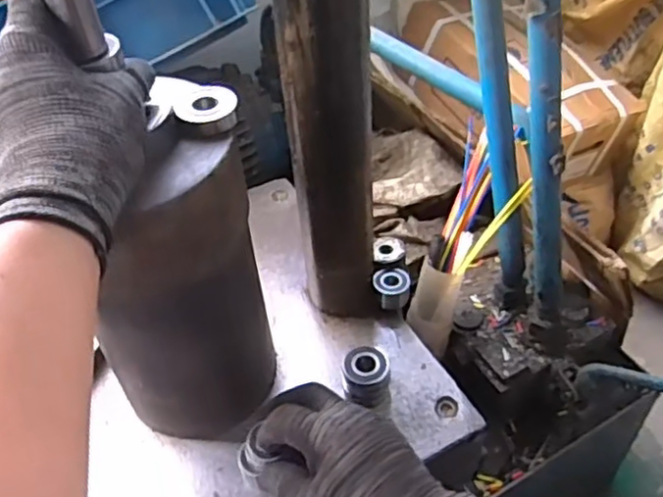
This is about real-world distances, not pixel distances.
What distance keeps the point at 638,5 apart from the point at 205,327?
978mm

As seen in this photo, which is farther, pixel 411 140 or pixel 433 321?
pixel 411 140

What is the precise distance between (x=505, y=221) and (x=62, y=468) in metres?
0.495

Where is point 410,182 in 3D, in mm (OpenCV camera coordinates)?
(99, -82, 821)

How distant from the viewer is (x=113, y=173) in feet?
1.074

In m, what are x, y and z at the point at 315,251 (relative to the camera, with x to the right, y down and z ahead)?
(-0.014, 0.003, 0.592)

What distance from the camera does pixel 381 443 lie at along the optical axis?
443mm

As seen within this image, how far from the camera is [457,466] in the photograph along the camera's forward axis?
64.0cm

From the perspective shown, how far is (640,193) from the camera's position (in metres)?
1.096

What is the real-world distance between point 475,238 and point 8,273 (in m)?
0.488

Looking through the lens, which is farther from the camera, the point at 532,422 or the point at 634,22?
the point at 634,22

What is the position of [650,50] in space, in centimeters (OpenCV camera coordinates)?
(54.5, -33.8, 111.3)

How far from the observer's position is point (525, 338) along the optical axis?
704mm

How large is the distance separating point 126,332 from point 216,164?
0.141 m

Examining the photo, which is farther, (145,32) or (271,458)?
(145,32)

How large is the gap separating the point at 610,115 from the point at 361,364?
2.341 feet

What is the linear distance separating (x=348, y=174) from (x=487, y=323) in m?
0.280

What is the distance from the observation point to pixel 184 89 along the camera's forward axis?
0.429 meters

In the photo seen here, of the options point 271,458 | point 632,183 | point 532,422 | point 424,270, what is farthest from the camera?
point 632,183

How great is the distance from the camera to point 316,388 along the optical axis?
1.615 feet

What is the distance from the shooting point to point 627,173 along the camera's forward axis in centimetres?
114.7

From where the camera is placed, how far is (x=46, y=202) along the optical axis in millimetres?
297

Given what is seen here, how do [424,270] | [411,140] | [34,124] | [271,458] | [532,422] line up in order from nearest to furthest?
[34,124]
[271,458]
[424,270]
[532,422]
[411,140]
